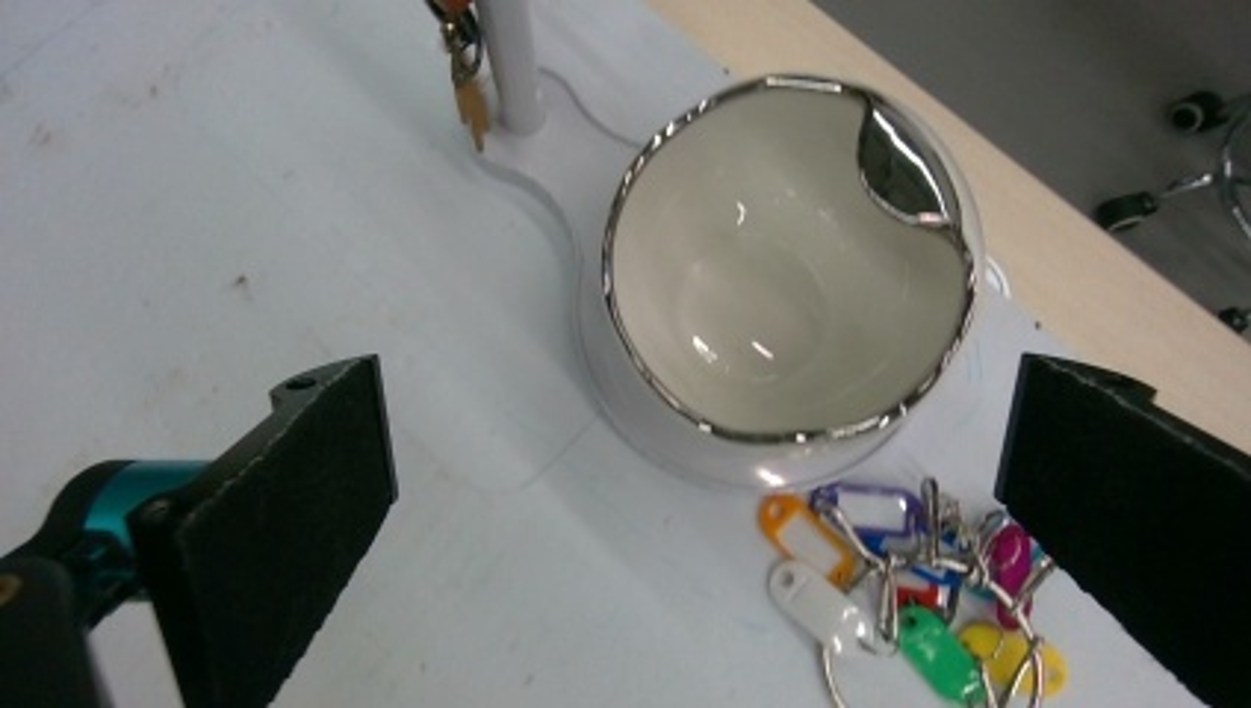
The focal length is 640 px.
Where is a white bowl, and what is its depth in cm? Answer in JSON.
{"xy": [783, 278], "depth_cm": 28.9}
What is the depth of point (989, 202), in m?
0.346
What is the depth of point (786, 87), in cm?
21.5
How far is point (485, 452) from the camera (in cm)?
28.7
